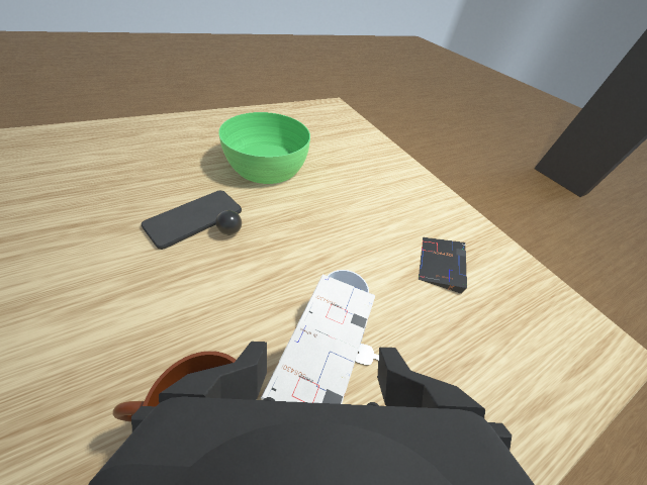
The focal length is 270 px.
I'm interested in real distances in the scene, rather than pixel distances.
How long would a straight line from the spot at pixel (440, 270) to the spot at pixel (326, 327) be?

29.4 centimetres

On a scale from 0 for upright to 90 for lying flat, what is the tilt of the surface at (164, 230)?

90 deg

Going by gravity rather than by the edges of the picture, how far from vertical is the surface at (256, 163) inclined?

4 deg

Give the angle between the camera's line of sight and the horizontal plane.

48 deg

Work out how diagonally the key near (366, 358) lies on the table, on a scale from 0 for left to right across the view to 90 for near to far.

14 deg

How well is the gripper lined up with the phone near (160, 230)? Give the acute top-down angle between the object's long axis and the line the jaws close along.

47 deg

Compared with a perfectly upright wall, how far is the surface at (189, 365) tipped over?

1 deg

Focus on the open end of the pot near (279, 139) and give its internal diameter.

17.0 centimetres

